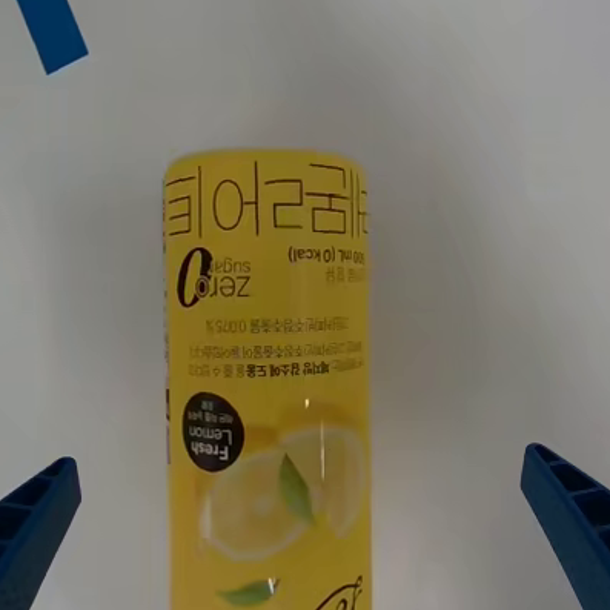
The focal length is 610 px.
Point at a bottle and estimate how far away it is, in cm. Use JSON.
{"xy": [265, 447], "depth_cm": 16.1}
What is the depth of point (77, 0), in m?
0.231
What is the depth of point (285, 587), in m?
0.161
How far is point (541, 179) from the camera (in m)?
0.212
